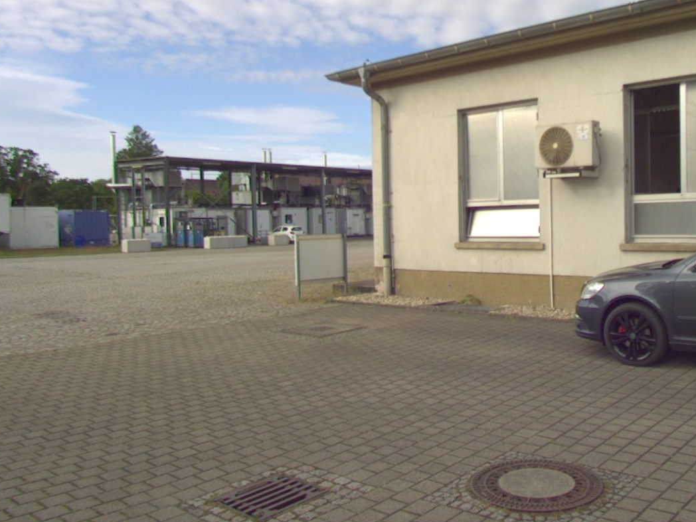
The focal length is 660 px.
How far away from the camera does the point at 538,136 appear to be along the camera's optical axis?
396 inches

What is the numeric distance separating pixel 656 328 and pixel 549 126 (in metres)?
4.17

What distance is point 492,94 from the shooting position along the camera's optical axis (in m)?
10.6

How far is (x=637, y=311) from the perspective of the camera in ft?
20.3

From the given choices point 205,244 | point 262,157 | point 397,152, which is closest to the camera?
point 397,152

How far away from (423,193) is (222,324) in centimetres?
406

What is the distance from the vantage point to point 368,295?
45.6 ft

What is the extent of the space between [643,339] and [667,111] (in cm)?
490

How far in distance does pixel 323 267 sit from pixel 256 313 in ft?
7.39

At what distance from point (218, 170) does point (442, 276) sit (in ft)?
186

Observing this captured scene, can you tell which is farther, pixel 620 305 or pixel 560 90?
pixel 560 90

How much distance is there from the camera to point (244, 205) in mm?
68535

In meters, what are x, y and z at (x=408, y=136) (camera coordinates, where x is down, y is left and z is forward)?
(-2.21, -1.11, 12.02)

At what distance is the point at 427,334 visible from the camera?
8.74 m

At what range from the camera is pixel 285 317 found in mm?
11067

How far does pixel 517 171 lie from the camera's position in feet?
34.6

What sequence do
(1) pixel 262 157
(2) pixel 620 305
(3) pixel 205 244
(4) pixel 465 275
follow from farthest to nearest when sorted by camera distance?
(1) pixel 262 157, (3) pixel 205 244, (4) pixel 465 275, (2) pixel 620 305

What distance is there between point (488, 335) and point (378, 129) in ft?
18.0

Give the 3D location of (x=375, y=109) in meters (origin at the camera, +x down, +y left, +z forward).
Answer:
(-2.81, -0.54, 12.60)

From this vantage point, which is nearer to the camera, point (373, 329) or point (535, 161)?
point (373, 329)

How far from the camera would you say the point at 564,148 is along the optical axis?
30.0ft

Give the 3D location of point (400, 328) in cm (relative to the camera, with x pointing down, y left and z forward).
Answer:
(92, -76, 938)

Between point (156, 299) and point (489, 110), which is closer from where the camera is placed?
point (489, 110)
